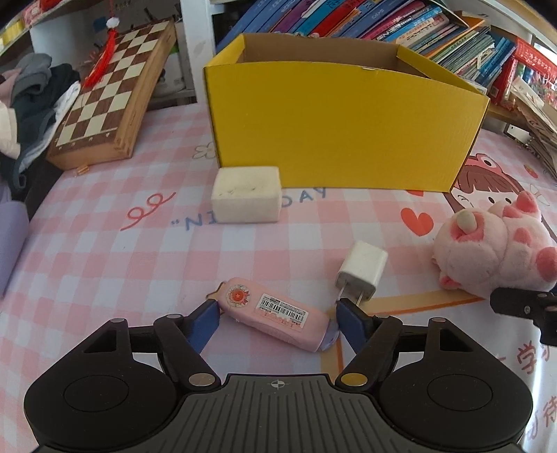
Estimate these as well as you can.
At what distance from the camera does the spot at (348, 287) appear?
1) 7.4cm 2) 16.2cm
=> 2
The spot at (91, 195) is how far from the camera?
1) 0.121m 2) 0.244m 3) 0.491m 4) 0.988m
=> 2
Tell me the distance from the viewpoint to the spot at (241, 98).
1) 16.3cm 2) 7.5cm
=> 1
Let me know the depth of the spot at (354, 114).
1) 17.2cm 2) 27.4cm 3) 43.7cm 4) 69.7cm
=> 1
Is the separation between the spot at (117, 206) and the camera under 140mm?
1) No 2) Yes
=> 1
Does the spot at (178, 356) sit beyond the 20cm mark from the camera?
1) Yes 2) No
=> 2
